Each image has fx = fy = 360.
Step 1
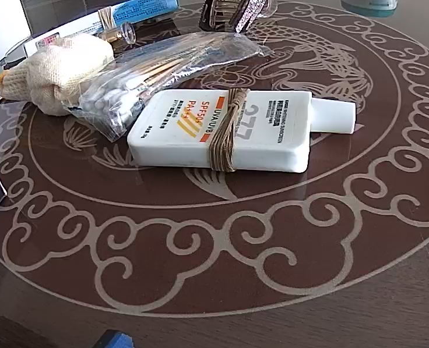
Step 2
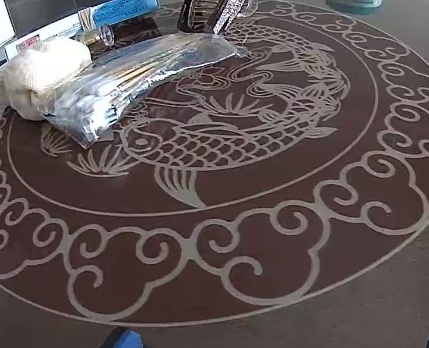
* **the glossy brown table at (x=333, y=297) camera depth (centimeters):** 11.9
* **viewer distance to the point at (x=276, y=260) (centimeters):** 13.4
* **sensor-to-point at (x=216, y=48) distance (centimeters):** 23.9
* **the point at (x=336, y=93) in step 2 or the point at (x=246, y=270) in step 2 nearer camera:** point at (x=246, y=270) in step 2
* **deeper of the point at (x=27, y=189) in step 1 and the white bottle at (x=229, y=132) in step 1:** point at (x=27, y=189) in step 1
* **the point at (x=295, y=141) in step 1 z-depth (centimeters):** 15.1
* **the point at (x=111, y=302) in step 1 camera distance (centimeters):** 13.0
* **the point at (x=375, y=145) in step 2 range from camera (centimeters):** 17.2
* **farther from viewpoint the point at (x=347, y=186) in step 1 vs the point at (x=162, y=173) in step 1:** point at (x=162, y=173) in step 1
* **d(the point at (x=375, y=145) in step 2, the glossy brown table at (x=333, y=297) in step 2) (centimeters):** 9.0
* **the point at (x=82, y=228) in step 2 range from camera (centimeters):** 15.8
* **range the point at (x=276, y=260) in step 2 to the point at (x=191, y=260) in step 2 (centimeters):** 3.4
